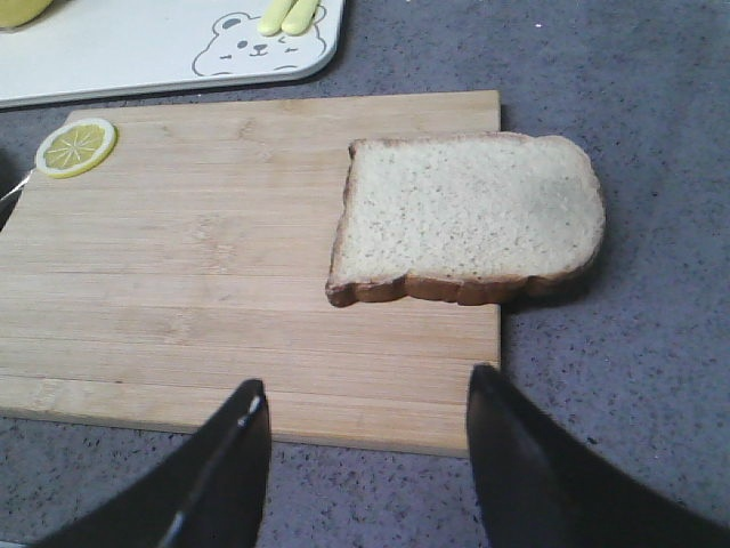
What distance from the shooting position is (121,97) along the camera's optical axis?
463 mm

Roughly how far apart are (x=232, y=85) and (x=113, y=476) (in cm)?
29.5

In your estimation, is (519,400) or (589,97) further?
(589,97)

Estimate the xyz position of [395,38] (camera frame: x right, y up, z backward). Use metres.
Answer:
(0.027, 0.177, -0.450)

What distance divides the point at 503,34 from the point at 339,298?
26.7cm

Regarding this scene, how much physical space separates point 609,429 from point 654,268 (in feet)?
0.302

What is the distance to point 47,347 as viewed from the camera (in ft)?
1.006

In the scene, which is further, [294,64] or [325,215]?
[294,64]

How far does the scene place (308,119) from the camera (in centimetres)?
38.3

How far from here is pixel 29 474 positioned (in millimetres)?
282

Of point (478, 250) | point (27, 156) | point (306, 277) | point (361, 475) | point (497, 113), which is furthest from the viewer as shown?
point (27, 156)

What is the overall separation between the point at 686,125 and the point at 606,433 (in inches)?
8.13

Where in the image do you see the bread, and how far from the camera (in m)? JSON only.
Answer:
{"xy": [470, 218], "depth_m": 0.290}

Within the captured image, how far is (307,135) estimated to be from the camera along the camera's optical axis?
1.229 ft

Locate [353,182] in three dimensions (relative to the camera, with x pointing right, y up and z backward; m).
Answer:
(-0.005, 0.045, -0.319)

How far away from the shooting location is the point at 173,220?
349 millimetres

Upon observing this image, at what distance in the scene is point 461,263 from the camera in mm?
276

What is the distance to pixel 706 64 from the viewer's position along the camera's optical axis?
37.3 centimetres
